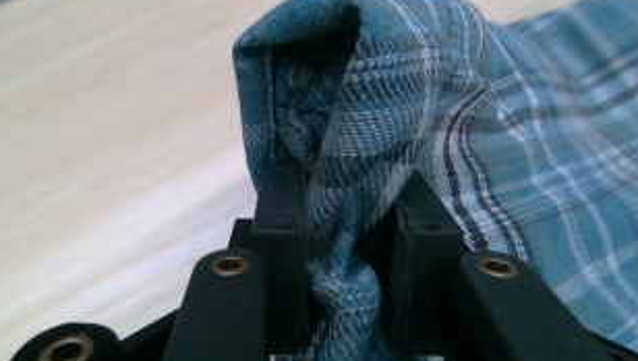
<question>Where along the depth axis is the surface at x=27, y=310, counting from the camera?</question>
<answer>About 8.1 in</answer>
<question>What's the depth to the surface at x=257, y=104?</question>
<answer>About 4.0 in</answer>
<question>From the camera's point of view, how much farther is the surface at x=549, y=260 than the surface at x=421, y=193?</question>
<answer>About 3.7 in</answer>
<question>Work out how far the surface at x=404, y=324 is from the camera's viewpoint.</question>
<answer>About 3.3 in</answer>
